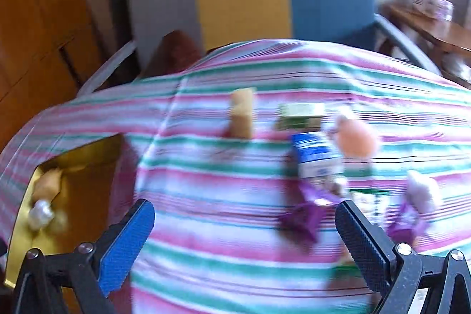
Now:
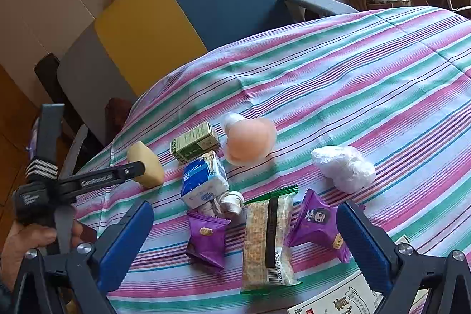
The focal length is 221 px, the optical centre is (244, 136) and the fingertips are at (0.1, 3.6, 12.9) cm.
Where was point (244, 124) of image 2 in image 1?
[360, 123]
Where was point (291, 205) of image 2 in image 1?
[387, 205]
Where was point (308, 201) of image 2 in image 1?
[404, 206]
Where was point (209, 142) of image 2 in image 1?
[314, 122]
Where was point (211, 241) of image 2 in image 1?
[319, 214]
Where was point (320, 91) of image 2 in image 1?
[409, 127]
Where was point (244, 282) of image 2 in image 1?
[341, 258]
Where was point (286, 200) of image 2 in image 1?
[383, 200]
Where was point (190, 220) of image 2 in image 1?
[304, 189]
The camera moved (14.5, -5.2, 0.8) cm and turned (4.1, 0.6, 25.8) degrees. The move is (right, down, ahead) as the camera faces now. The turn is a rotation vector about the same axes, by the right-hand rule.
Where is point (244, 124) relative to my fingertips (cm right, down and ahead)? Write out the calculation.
In image 1: (360, 123)
Lens distortion: too large to triangulate
Depth by eye ≈ 28.1 cm
Right of the camera = (x - centre x) · depth / focal length = (244 - 244) · 28.1 / 221 = 0.0 cm
Down from the camera = (y - centre y) · depth / focal length = (124 - 136) · 28.1 / 221 = -1.5 cm
From the fingertips = (right, down, depth) - fingertips = (0.0, -1.5, 28.1) - (0.1, 3.6, 12.9) = (-0.1, -5.1, 15.2) cm
Between the fingers? no
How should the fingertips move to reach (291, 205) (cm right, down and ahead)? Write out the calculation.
In image 1: (387, 205)
Lens distortion: too large to triangulate
Depth by eye ≈ 20.5 cm
Right of the camera ≈ 4.6 cm
Down from the camera ≈ 6.8 cm
From the fingertips = (right, down, depth) - fingertips = (4.6, 6.8, 20.5) - (0.1, 3.6, 12.9) = (4.5, 3.2, 7.6) cm
Between the fingers? no
